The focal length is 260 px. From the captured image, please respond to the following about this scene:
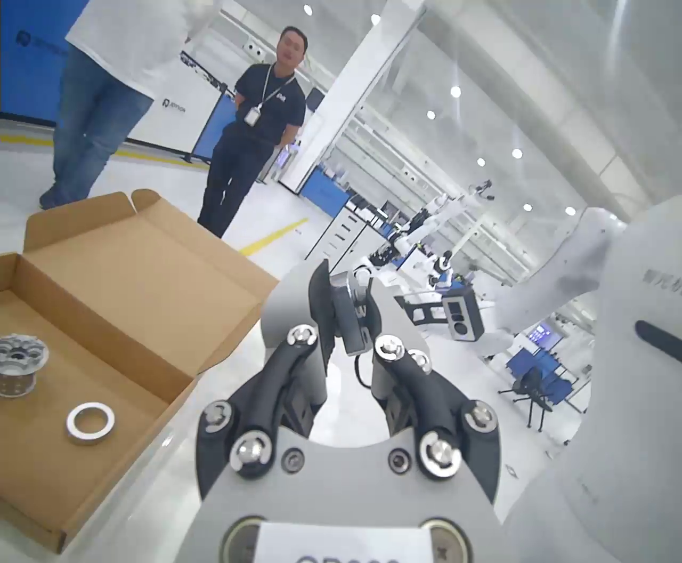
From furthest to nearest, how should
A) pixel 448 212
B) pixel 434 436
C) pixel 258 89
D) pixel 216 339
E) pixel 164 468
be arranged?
pixel 448 212 > pixel 258 89 > pixel 216 339 > pixel 164 468 > pixel 434 436

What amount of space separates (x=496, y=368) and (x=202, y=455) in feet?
20.634

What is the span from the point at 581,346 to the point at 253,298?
6.334 metres

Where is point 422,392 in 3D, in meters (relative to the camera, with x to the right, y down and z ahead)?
(0.025, 0.032, 0.075)

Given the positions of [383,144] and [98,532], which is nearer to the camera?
[98,532]

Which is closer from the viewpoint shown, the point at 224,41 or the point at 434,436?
the point at 434,436

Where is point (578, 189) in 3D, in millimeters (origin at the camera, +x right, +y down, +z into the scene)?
(4914, -1914, 4887)

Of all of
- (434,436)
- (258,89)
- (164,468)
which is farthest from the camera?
(258,89)

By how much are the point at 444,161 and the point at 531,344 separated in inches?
164.01

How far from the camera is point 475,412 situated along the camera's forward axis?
0.071 metres

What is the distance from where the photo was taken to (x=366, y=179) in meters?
6.116

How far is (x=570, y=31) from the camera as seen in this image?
9.295ft

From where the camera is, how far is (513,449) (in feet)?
9.957

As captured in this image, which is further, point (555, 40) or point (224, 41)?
point (224, 41)

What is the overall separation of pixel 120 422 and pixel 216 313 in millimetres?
207

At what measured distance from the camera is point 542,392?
4.328 meters

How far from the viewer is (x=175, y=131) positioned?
3496 mm

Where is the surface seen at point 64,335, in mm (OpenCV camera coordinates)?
(-410, 78, 354)

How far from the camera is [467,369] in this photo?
4.057 meters

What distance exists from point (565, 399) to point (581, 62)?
220.77 inches

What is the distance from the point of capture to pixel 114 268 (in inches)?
16.12

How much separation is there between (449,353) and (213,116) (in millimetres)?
5376

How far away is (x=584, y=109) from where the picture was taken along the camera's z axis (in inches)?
143.03
